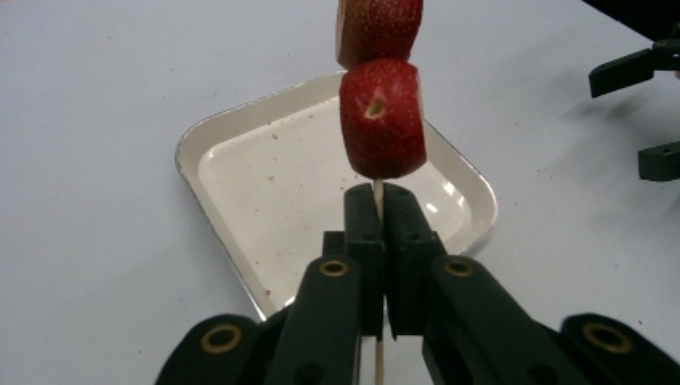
Measured in 3D, the distance from the spot at (52,42) to the spot at (600,363) is 0.35 m.
The depth of the spot at (236,98) minus the depth of the spot at (64,172) comes out to 0.05 m.
The distance between the lens and the spot at (52,42) is 0.26 m.
Seen from the camera, the spot at (153,175) lies further off than the spot at (600,363) by about 0.16 m.
